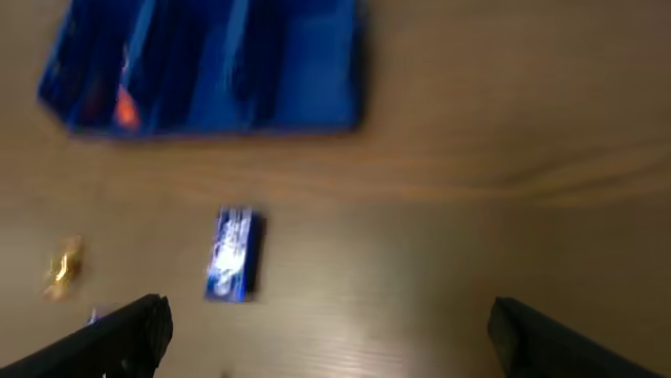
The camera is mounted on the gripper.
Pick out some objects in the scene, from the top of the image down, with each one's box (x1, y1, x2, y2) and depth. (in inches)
1. blue divided tray: [39, 0, 362, 139], 15.0 in
2. orange object: [114, 86, 140, 131], 13.3 in
3. small blue box: [204, 208, 263, 302], 11.1 in
4. gold wrapped candy: [44, 236, 83, 301], 13.4 in

